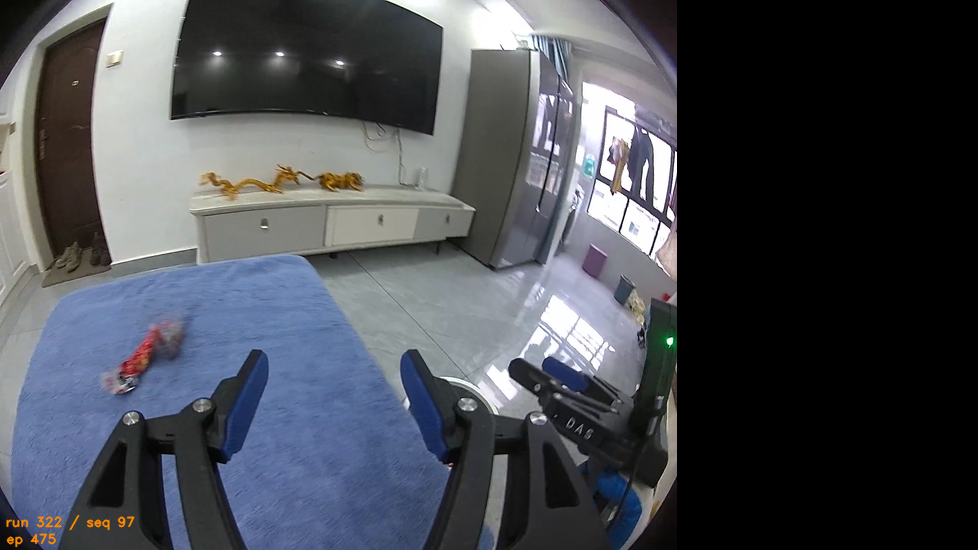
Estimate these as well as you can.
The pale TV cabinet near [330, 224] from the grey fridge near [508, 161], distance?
1.3 m
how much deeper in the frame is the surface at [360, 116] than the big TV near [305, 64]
0.3 m
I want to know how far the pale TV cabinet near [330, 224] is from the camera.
1.3 m
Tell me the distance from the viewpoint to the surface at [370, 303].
1.2 m
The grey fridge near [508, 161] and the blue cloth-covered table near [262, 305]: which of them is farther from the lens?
The grey fridge
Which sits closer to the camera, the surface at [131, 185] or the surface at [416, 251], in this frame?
The surface at [131, 185]
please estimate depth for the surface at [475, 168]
1.6 m
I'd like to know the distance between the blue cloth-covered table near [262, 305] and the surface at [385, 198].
1.2 m
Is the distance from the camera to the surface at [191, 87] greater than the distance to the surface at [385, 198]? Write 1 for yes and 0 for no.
0
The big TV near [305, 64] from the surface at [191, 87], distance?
0.6 m
